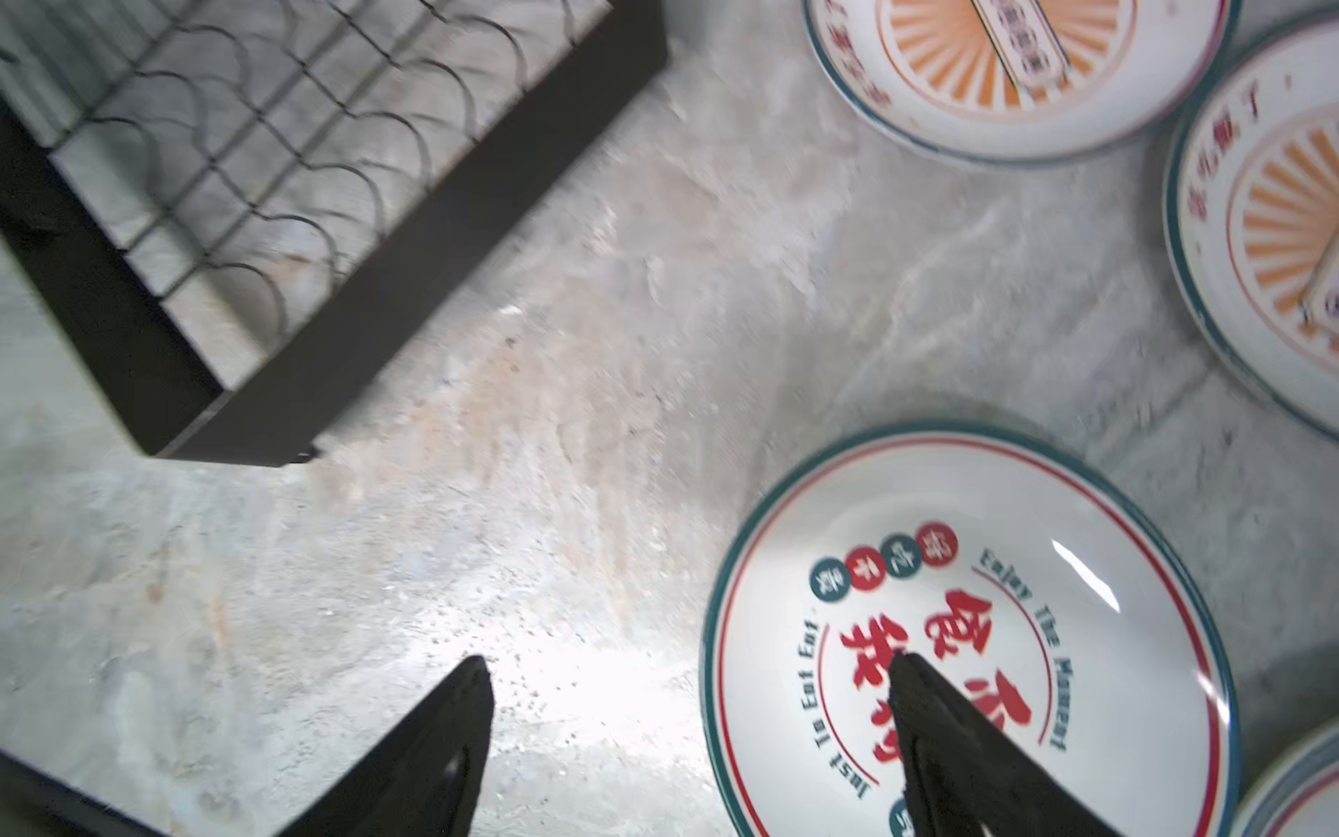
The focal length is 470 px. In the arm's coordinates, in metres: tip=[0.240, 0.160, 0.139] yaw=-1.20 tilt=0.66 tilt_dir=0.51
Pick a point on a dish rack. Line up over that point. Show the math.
Dish rack: pixel (188, 222)
Where the gripper would land: (710, 585)
Error right in the image ≈ -0.289 m
Error up in the image ≈ 0.180 m
Image right, in the arm's axes = (cos(yaw), sin(yaw)) = (cos(-1.20), sin(-1.20)) = (0.362, -0.932)
Image up, in the arm's axes = (-sin(yaw), cos(yaw)) = (0.932, 0.362)
Move = error right × image right + error up × image up = -0.289 × (0.362, -0.932) + 0.180 × (0.932, 0.362) = (0.063, 0.335) m
New position = tip + move = (0.240, 0.160) + (0.063, 0.335) = (0.303, 0.495) m
Length of the move = √(0.063² + 0.335²) = 0.341 m
Lined up already (within 0.02 m)? 0.341 ≥ 0.02, so no
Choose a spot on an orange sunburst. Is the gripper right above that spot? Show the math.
Orange sunburst: pixel (936, 42)
Where the gripper would land: (710, 585)
Error right in the image ≈ 0.121 m
Error up in the image ≈ 0.253 m
Image right, in the arm's axes = (cos(yaw), sin(yaw)) = (cos(-1.20), sin(-1.20)) = (0.362, -0.932)
Image up, in the arm's axes = (-sin(yaw), cos(yaw)) = (0.932, 0.362)
Move = error right × image right + error up × image up = 0.121 × (0.362, -0.932) + 0.253 × (0.932, 0.362) = (0.280, -0.021) m
New position = tip + move = (0.240, 0.160) + (0.280, -0.021) = (0.520, 0.139) m
Length of the move = √(0.280² + (-0.021)²) = 0.281 m
Lined up (within 0.02 m)? 0.281 ≥ 0.02, so no
